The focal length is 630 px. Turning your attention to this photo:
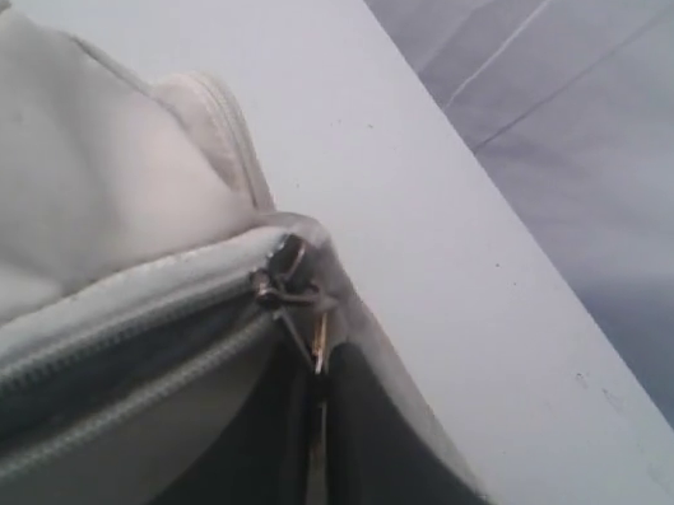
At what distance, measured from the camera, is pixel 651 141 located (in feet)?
1.33

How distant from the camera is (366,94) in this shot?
1.316ft

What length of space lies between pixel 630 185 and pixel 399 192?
0.16m

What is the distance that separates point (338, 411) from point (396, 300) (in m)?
0.27

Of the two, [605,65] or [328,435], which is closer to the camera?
[328,435]

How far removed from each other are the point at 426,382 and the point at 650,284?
189 mm

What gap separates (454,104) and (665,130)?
167 mm

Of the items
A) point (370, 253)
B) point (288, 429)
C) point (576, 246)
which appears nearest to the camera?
point (288, 429)

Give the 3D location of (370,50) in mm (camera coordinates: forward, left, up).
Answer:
(416, -22, 135)

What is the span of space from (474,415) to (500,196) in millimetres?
147

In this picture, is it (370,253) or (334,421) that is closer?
(334,421)

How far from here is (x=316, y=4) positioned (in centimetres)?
41.0

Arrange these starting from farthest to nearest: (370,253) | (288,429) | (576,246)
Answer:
(576,246) → (370,253) → (288,429)

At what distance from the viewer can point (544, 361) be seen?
0.39 m

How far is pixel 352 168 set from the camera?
37.6 centimetres

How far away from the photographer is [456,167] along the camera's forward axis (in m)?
0.41

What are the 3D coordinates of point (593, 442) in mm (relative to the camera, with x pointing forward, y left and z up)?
(386, -152, -113)

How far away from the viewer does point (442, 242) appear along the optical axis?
387 mm

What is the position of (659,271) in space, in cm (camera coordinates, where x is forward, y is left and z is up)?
(42.7, -21.4, -1.2)

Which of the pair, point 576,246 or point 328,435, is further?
point 576,246

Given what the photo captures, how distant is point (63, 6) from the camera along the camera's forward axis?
329mm

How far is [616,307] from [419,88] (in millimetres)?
204

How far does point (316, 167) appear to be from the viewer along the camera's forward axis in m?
0.36
